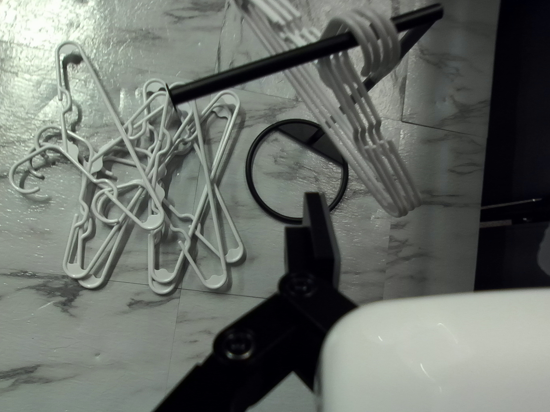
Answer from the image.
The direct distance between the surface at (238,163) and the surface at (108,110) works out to 198 millimeters.
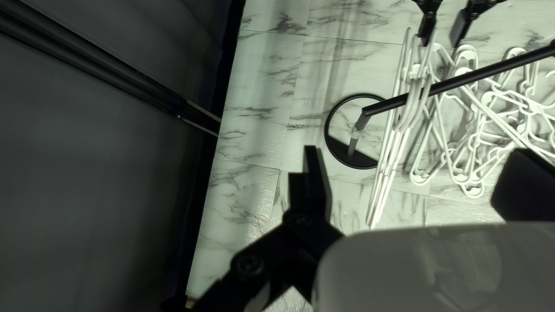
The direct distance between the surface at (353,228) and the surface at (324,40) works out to 414 millimeters.
